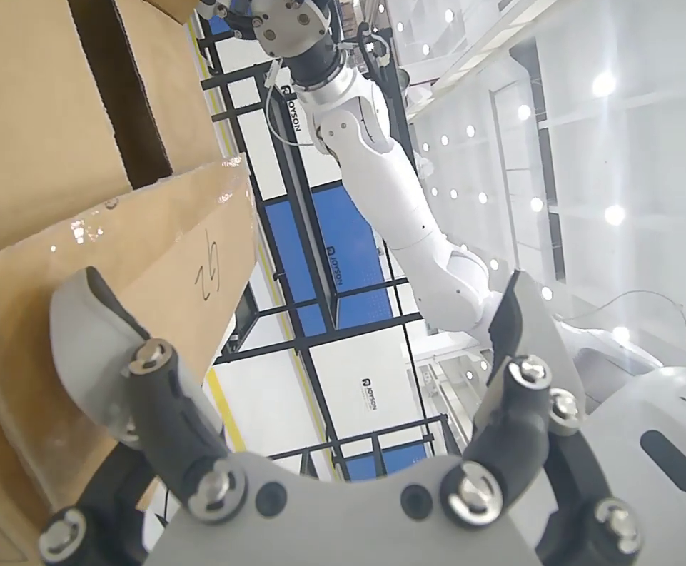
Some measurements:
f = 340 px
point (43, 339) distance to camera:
4 in.
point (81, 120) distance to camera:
5 in.
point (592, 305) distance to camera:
186 in.
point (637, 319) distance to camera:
163 in.
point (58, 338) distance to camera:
3 in.
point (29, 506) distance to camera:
3 in.
